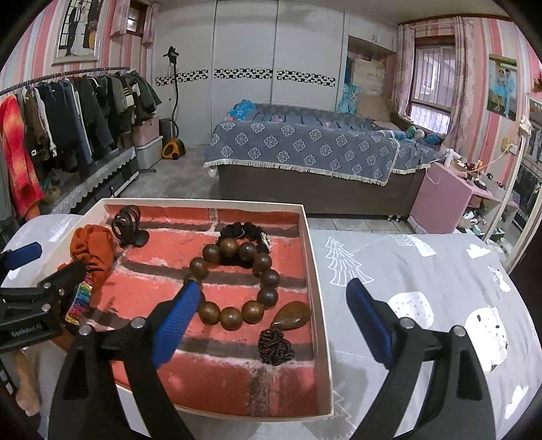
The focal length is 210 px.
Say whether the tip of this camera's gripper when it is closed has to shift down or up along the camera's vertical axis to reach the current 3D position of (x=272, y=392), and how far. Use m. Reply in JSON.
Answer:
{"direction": "down", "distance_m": 0.092}

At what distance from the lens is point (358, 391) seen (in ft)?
0.38

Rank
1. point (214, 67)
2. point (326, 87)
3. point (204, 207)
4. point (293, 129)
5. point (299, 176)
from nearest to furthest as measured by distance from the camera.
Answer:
1. point (204, 207)
2. point (293, 129)
3. point (299, 176)
4. point (214, 67)
5. point (326, 87)

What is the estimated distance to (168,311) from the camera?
0.259 feet

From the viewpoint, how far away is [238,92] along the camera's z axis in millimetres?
2712

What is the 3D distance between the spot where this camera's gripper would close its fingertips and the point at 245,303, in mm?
58

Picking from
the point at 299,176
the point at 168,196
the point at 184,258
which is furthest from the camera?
the point at 168,196

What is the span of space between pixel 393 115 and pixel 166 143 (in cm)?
352.1

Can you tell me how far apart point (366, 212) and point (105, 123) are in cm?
224.6

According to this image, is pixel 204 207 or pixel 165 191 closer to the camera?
pixel 204 207

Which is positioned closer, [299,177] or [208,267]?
[208,267]

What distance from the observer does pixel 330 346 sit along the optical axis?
0.15 metres

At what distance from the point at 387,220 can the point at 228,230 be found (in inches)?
72.11

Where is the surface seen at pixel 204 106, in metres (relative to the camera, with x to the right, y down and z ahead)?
(-1.050, -1.799, 2.779)

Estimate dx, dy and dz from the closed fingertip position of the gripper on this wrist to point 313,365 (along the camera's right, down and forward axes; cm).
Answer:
(3.3, 7.9, 0.8)

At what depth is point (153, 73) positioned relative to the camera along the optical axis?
229.2 cm

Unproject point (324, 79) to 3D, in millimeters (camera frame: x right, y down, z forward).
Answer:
(808, -2193, 2596)

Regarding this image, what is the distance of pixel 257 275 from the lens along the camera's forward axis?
0.22 metres

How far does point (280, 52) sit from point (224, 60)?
849 millimetres

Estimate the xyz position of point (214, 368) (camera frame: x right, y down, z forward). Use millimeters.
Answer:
(-45, 116, 132)

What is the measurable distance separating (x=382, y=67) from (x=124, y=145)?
13.168 ft

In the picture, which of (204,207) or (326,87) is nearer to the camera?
(204,207)

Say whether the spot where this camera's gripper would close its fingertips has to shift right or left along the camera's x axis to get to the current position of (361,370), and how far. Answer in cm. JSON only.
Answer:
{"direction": "right", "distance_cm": 7.5}

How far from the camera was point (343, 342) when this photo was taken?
0.15 meters

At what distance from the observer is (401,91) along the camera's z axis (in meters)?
2.23

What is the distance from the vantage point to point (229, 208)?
27.9 cm

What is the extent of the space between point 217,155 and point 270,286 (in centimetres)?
118.8
